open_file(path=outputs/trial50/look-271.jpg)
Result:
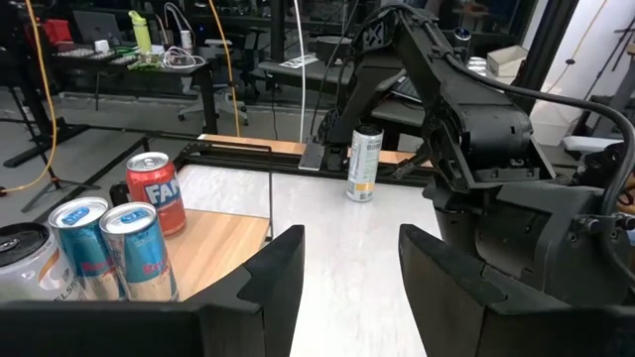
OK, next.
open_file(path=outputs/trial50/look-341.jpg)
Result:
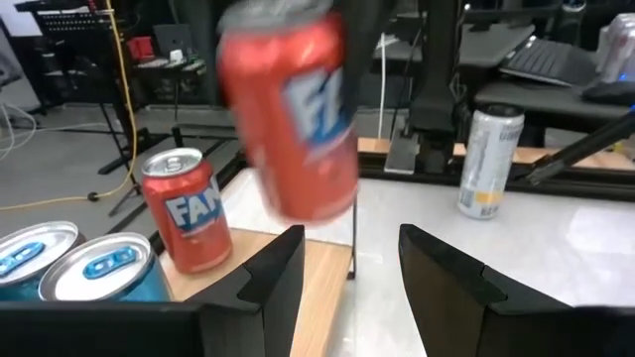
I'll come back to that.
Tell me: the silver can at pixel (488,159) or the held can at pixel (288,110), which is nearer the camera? The held can, I think.
